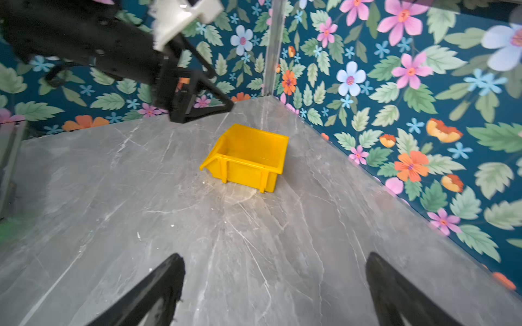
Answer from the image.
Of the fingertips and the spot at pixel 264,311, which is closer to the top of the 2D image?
The fingertips.
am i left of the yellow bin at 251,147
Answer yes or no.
No.
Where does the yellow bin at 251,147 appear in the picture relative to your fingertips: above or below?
Above.
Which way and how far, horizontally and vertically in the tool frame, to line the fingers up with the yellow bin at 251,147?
47 mm left, 104 mm down.
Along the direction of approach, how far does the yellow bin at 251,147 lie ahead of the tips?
Roughly 369 mm.
